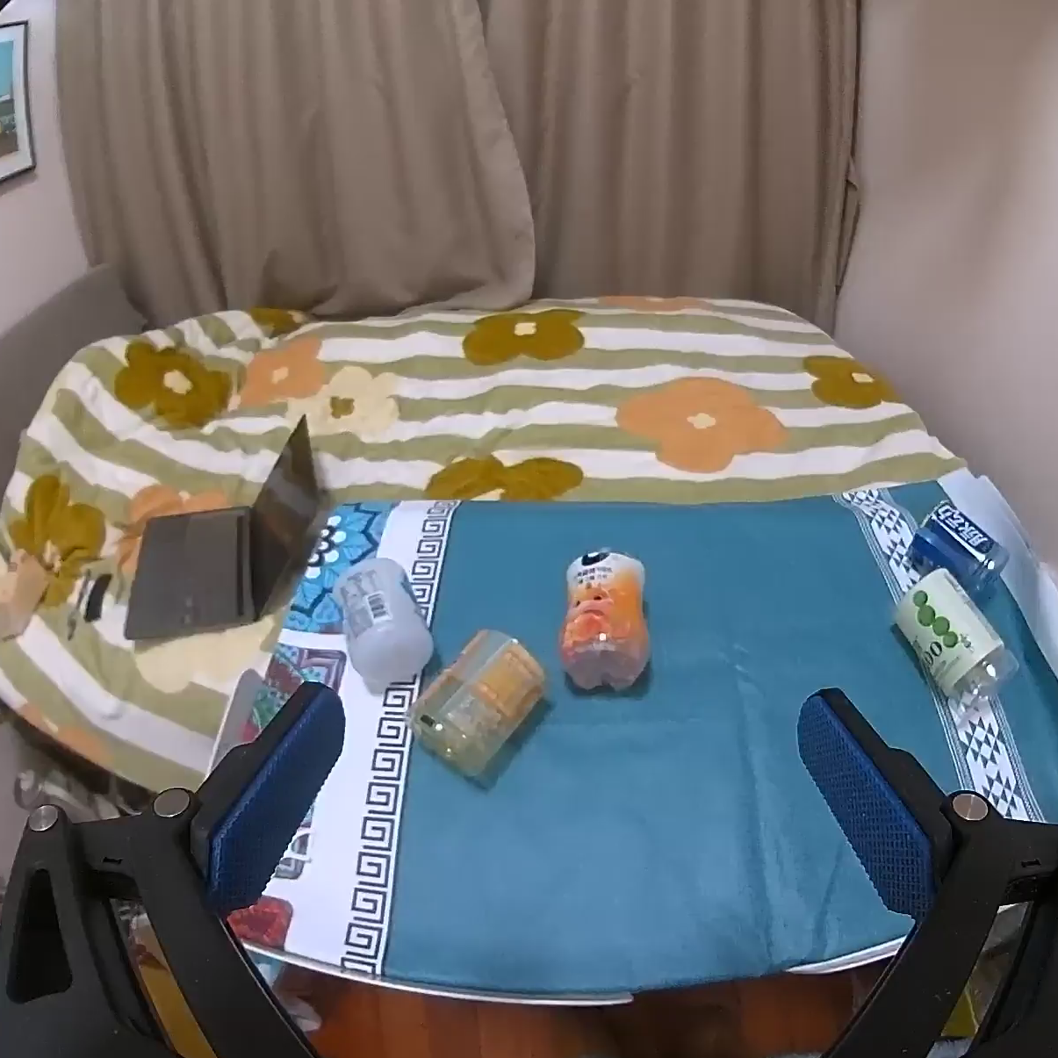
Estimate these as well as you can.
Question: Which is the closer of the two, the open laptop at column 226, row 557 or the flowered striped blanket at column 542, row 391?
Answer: The open laptop

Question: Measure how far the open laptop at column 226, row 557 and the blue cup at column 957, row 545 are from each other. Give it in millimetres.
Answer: 938 millimetres

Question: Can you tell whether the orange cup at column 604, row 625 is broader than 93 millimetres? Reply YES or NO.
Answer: NO

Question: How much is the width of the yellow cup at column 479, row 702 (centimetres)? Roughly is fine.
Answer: 6 centimetres

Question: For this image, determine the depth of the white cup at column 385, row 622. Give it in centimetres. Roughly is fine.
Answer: 34 centimetres

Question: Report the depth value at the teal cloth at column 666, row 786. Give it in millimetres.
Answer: 318 millimetres

